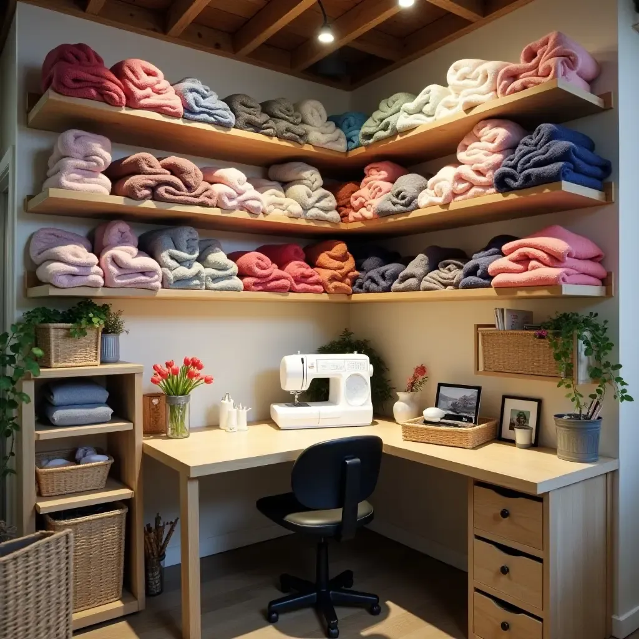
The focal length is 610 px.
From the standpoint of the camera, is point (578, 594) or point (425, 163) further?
point (425, 163)

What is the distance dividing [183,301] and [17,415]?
879 mm

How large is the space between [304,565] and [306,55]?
2.53 meters

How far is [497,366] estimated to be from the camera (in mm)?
2422

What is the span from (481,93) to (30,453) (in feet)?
7.19

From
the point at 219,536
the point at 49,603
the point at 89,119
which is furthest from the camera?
the point at 219,536

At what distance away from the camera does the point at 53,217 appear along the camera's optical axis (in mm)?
2555

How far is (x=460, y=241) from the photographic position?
289 cm

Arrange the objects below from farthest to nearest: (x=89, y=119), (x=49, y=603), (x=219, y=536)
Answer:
(x=219, y=536), (x=89, y=119), (x=49, y=603)

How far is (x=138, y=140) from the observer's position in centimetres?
270

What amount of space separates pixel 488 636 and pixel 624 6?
2.35m

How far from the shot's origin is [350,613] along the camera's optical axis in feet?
8.02

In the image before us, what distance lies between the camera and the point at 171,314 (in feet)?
9.45

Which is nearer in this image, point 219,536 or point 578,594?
point 578,594

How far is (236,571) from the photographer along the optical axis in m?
2.83

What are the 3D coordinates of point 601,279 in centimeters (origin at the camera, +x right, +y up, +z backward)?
(105, 15, -225)

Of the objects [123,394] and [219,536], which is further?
[219,536]

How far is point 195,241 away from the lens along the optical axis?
261 centimetres

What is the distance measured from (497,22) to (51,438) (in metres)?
2.54

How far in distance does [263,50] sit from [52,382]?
1938 millimetres

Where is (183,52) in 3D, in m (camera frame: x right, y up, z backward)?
(-0.65, 1.27, -2.89)

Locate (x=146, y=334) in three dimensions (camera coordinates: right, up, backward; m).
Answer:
(-0.80, -0.07, -2.81)

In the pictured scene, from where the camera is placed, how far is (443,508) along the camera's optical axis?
296cm
